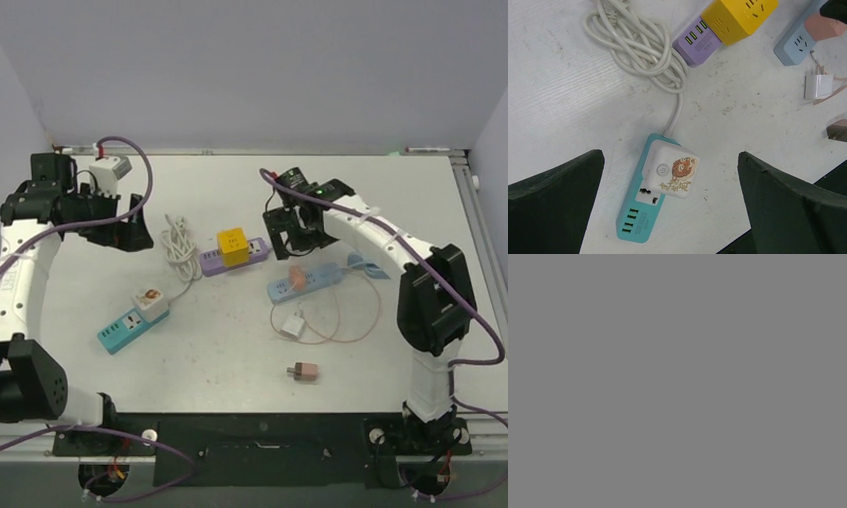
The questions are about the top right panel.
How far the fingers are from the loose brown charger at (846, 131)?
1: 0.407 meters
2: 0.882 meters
1
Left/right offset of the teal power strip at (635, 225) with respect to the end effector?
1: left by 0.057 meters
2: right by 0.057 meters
1
